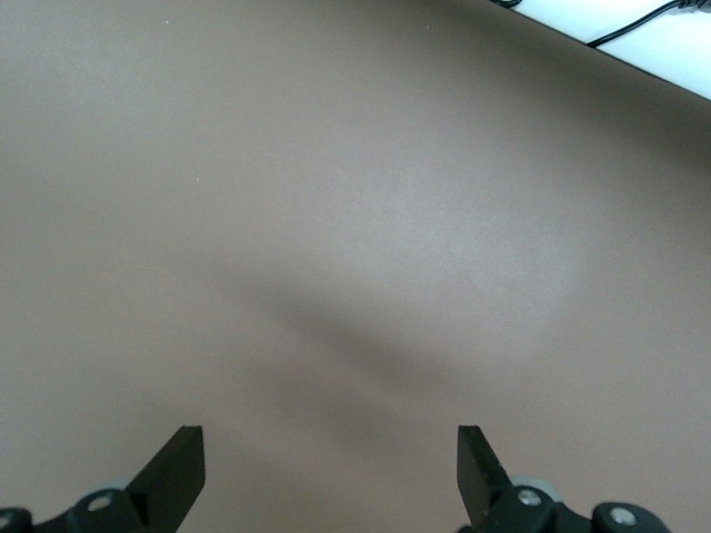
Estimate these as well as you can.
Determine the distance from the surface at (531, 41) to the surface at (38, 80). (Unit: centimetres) Somewhere around 51.7 centimetres.
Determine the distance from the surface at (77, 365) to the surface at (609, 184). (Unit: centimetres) Somewhere around 57.9 centimetres.
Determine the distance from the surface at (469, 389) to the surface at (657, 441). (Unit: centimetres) Somewhere around 18.3 centimetres.
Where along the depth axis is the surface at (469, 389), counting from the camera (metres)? 0.424 metres or so.
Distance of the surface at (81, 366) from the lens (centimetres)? Roughly 46.2 centimetres from the viewpoint.
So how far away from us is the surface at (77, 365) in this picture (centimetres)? Estimated at 46.3 centimetres.
